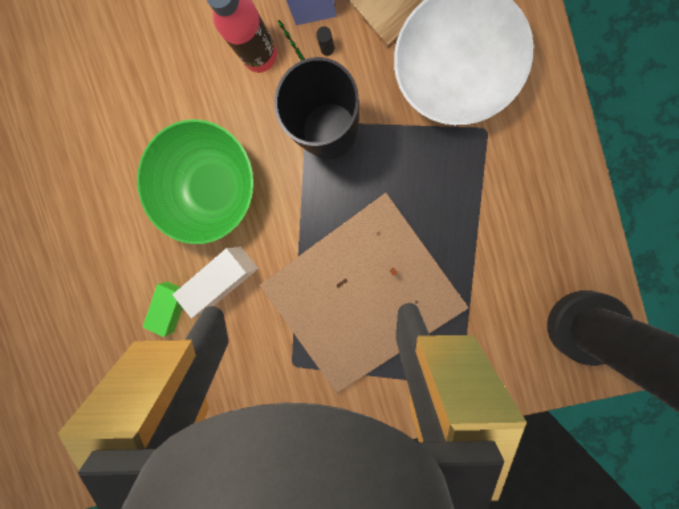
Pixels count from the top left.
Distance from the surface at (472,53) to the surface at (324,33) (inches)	7.2
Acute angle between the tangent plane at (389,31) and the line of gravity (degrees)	89
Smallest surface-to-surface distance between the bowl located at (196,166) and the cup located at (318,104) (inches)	2.4
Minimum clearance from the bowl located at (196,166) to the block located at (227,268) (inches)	0.6
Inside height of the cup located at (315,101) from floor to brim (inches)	3.7
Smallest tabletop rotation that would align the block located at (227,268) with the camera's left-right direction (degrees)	39
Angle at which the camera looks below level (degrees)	82
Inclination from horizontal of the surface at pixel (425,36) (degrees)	36
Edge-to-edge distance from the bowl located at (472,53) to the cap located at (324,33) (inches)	3.1
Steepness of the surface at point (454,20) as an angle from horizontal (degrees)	36
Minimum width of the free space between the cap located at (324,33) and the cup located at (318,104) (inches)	2.3
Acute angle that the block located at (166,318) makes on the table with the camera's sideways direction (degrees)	68
